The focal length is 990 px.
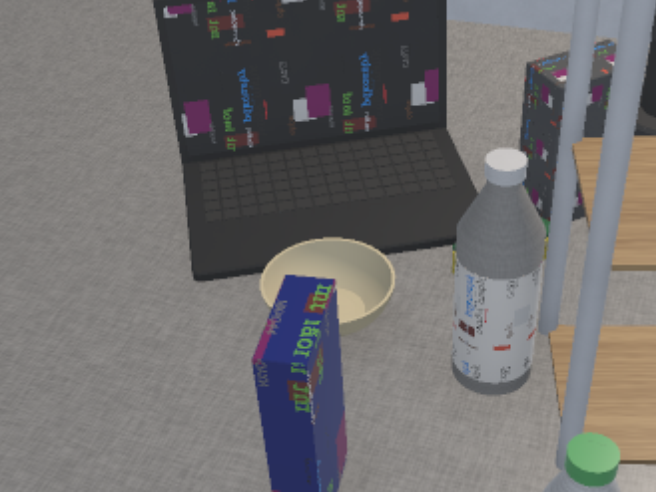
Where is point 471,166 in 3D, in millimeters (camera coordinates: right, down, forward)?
(157, -87, 1095)

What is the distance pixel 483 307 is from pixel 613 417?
14.3 centimetres

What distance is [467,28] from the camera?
1354mm

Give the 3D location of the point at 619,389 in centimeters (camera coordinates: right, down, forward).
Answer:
(24.1, 11.9, 81.4)

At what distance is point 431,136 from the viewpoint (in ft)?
3.684

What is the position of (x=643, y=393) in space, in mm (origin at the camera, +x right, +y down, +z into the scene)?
(259, 121, 809)

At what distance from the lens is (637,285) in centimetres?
92.2

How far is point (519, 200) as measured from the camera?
2.385 ft

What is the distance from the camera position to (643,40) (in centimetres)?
53.6

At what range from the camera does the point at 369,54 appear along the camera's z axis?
107.9cm

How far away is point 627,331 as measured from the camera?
86.7cm

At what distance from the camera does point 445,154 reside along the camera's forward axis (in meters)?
1.094

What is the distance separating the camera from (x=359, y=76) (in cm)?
109.0
